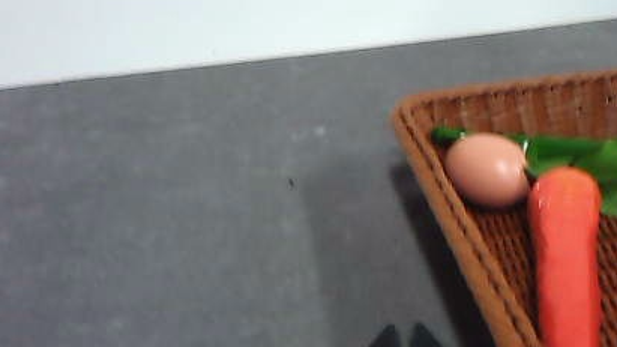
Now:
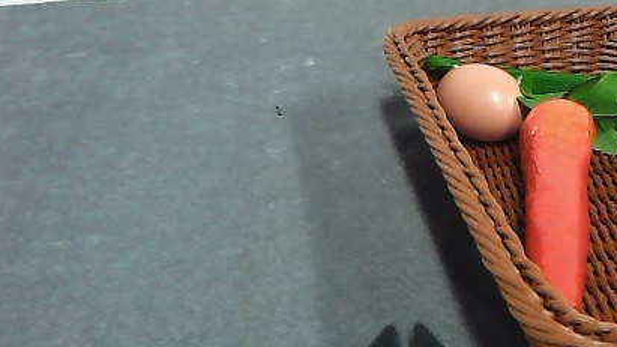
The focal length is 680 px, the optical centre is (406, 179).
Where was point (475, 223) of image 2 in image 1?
[486, 306]
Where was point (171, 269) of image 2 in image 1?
out of view
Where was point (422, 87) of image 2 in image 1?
[429, 163]
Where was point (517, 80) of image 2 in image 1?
[522, 148]
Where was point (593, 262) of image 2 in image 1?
[605, 330]
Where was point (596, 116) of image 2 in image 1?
[601, 182]
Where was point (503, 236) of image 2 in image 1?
[514, 319]
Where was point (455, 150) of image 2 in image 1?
[464, 229]
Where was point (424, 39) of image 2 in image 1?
[430, 111]
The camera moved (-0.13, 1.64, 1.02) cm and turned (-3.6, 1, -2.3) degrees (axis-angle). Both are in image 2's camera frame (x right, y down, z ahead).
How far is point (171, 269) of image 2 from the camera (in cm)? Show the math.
Same point in image 1: out of view, so can't triangulate
Depth by eye ≈ 33.5 cm
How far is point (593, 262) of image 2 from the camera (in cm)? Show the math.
Same point in image 1: (605, 330)
Lens distortion: small
Corrected for the turn = (605, 330) rotated by (3.6, -1, 2.3) degrees = (585, 293)
Parallax in y = 293 - 262 = 31 px
Pixels from centre = 293 - 179 = 114 px
Depth = (focal length * move down - pixels from centre * move ahead) / parallax = (680 * 1.64 - 114 * 1.02) / 31 = (1115.2 - 116.28) / 31 = 998.92 / 31 = 32.2 cm
